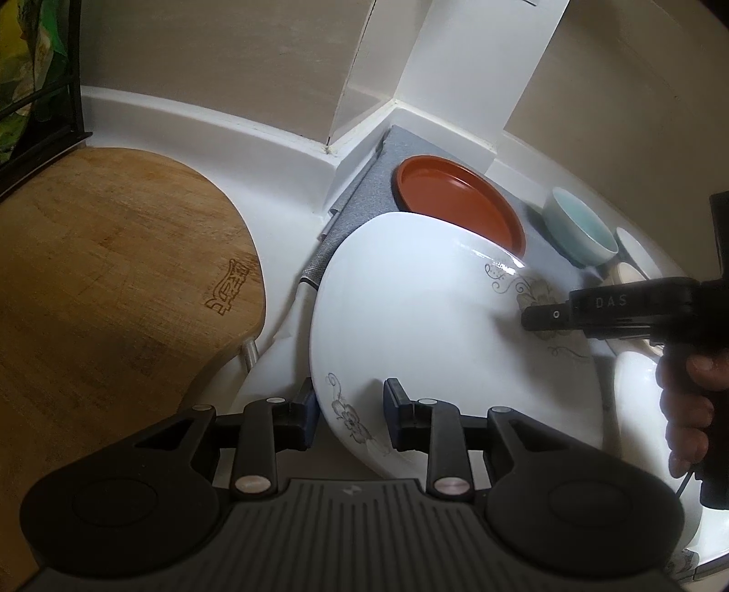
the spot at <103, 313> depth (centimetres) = 14.8
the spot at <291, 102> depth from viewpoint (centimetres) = 21.9
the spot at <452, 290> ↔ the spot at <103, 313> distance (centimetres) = 22.3
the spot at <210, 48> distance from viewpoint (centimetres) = 19.5
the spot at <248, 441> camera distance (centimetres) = 7.6
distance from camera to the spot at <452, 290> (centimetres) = 23.5
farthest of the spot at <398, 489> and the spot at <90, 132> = spot at <90, 132>
